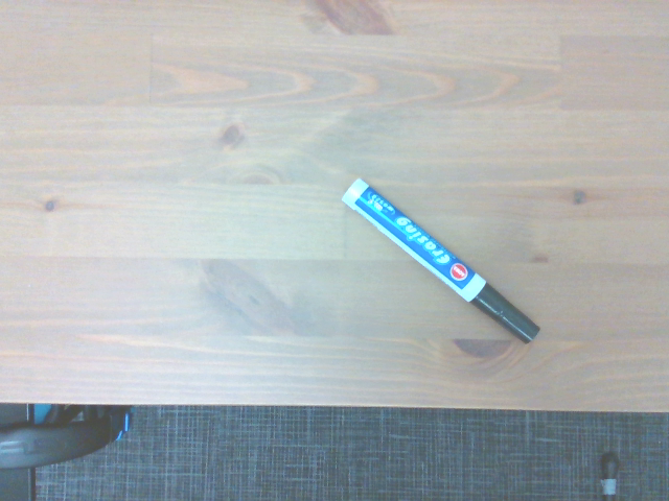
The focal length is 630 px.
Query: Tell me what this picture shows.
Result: A marker with a white and blue body and a dark cap lies on a wooden table, with grey woven-looking flooring and part of a dark object visible beyond the table's edge.
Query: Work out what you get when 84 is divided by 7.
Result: It is 12.
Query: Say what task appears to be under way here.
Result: No action is clearly under way, though the setup may be for picking up the single item on the table.
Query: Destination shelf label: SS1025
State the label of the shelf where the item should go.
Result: The item should go to the shelf labelled SS1025.
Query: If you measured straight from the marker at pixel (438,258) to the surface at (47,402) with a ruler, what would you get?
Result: Approximately 0.241 m.
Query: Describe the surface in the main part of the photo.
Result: It is a light brown wooden tabletop with visible grain and knots.
